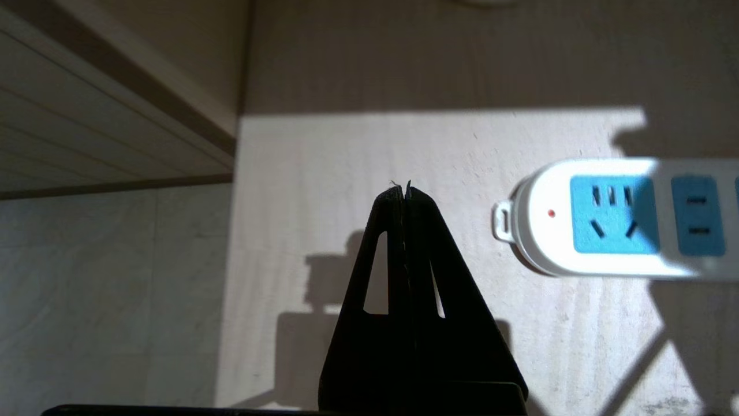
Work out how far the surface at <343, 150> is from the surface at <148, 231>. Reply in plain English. They're about 92.7 cm apart.
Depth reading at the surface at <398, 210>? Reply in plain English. Approximately 11.3 cm.
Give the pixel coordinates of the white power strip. <623, 217>
